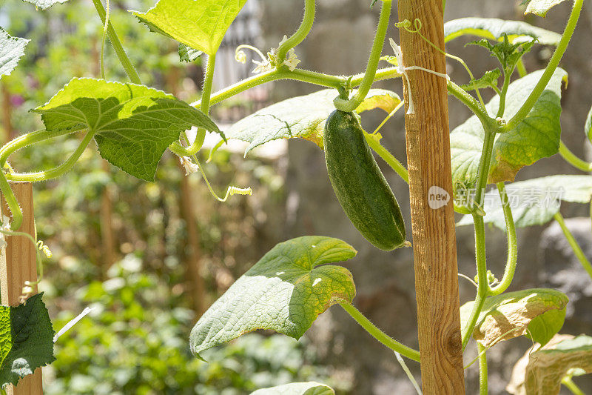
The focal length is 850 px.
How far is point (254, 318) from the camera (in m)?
0.800
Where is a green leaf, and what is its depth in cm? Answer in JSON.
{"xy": [123, 120], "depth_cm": 72.7}
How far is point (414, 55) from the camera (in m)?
0.765
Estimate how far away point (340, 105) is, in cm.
75.7
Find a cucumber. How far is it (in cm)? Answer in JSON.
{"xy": [362, 182], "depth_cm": 76.3}
